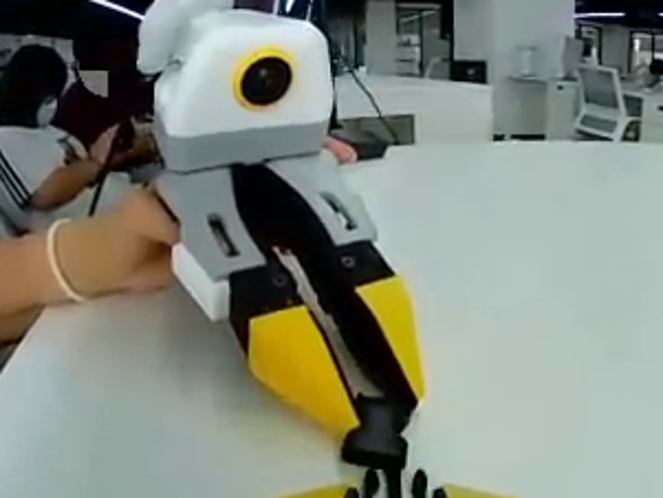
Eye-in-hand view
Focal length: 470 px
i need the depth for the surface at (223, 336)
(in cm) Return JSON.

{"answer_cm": 22.6}

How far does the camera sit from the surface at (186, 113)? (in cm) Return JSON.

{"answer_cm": 17.6}

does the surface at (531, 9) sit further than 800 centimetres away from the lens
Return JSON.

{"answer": false}

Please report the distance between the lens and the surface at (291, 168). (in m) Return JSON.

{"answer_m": 0.206}

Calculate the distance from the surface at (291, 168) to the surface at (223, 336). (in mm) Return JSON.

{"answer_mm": 90}

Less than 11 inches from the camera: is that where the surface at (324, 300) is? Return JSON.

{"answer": true}

